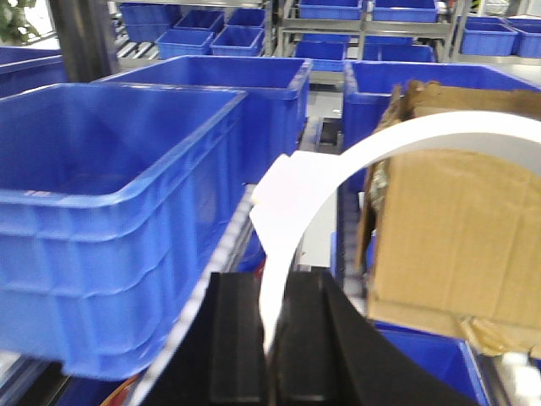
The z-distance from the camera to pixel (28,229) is 294 mm.
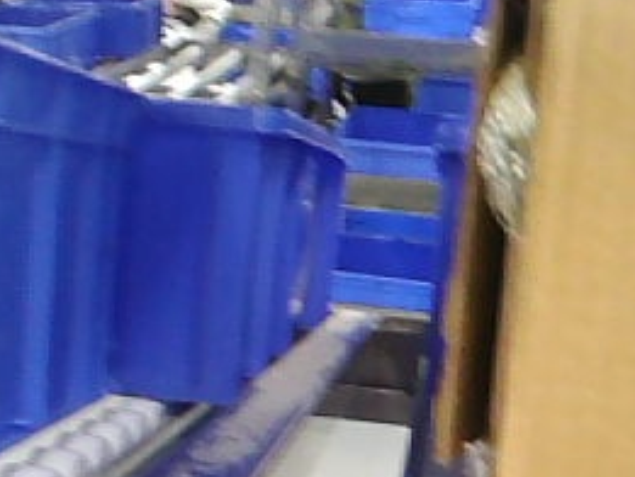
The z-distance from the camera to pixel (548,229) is 326 mm.
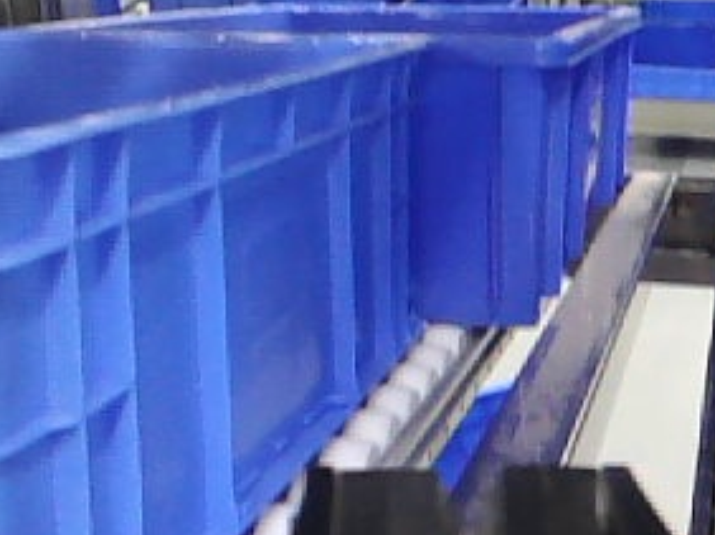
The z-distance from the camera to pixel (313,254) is 523 mm.
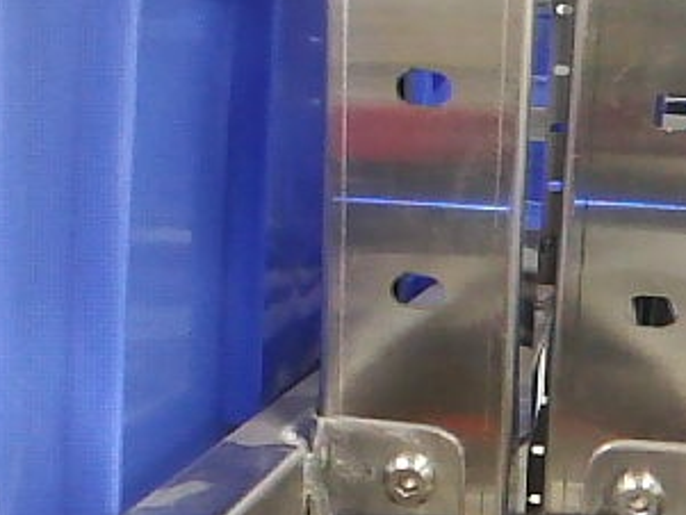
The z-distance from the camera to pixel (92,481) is 258 mm.
